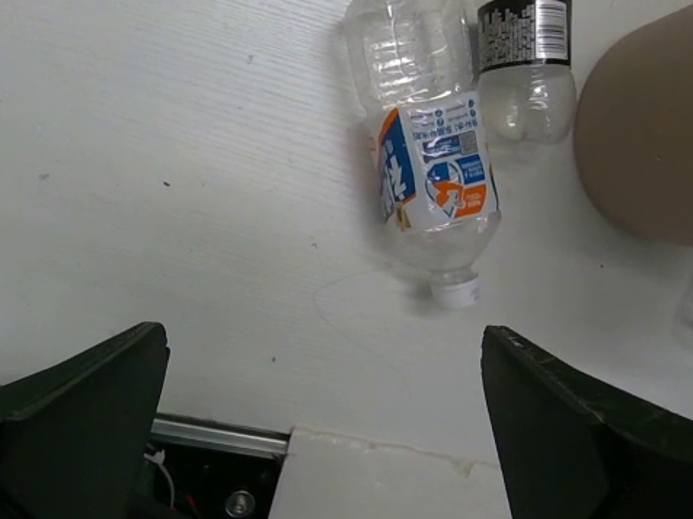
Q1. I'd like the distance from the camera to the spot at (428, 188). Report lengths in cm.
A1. About 32.8cm.

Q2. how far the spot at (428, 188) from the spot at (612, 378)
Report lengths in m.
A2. About 0.246m.

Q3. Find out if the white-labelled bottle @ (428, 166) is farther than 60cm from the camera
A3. No.

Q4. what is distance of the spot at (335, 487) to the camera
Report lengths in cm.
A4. About 40.9cm.

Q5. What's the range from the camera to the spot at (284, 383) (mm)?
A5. About 393mm.

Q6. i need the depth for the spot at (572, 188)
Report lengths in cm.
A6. About 41.9cm.

